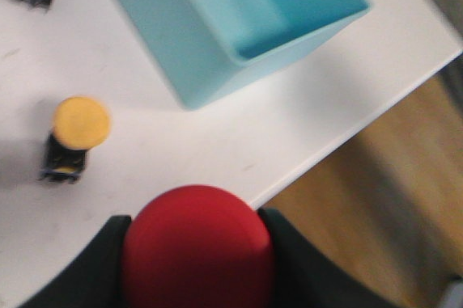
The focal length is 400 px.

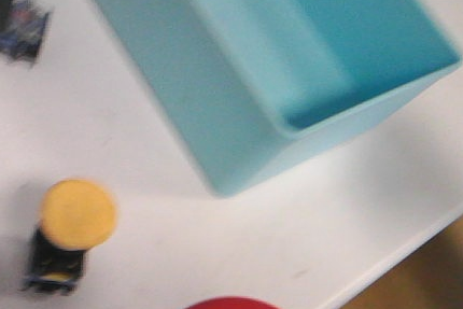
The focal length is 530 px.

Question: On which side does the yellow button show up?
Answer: left

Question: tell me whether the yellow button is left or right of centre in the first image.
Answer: left

